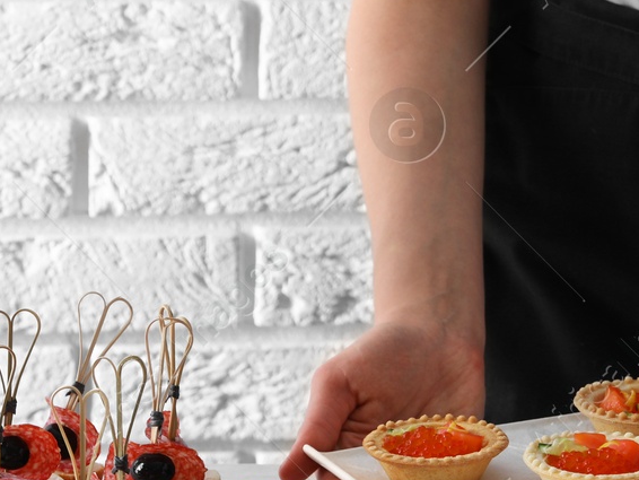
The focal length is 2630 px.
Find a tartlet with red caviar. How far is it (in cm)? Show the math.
Location: (435, 451)
Edges: (365, 451), (507, 445)
Size in pixels = √((507 − 365)² + (451 − 445)²) = 142 px
True size ≈ 6.4 cm
Depth = focal length × true size ÷ size in pixels = 2630 × 6.4 ÷ 142 = 118.5 cm
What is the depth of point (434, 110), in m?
1.412
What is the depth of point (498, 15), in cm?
147.8
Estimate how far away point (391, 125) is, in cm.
139.3
